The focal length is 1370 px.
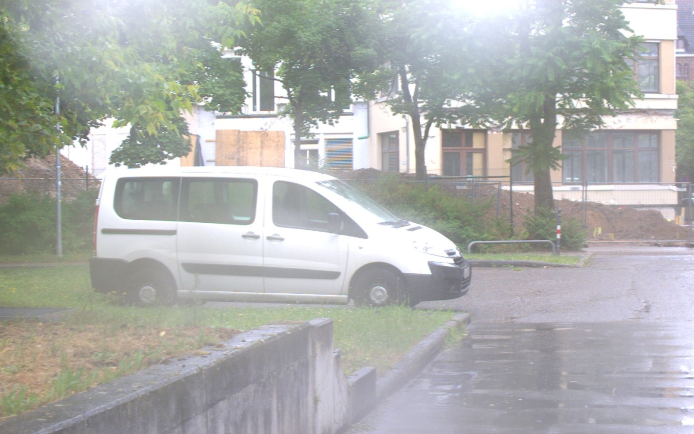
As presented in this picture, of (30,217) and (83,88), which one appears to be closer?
(83,88)

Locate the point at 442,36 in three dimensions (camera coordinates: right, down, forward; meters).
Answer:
(2.23, -4.20, 32.15)

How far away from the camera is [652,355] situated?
43.1 ft

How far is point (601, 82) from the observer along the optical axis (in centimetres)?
3125

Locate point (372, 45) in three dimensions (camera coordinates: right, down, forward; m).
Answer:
(0.62, -4.28, 34.41)

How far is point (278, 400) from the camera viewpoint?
7113 mm

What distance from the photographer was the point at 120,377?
5.90 meters

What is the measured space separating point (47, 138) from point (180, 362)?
3.54 m

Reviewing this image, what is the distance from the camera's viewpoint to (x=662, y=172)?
6608 cm

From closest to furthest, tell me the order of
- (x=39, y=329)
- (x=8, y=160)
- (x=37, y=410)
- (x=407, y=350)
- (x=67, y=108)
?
(x=37, y=410) → (x=39, y=329) → (x=8, y=160) → (x=67, y=108) → (x=407, y=350)

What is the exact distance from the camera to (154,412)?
5.25 metres

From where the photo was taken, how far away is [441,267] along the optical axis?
16706 mm

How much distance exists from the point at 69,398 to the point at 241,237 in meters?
12.0

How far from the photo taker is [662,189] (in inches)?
2522

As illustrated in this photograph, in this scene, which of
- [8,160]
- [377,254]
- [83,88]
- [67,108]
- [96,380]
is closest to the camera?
[96,380]

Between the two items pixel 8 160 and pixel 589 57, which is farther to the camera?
pixel 589 57

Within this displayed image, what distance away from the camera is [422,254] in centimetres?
1668

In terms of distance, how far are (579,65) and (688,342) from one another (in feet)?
62.4

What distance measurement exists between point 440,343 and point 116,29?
18.3ft

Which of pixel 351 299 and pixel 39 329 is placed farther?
pixel 351 299

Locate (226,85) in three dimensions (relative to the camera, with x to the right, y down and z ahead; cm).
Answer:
(-288, -313, 3291)

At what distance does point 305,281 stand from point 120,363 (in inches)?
426

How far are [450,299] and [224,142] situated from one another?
52.3 meters
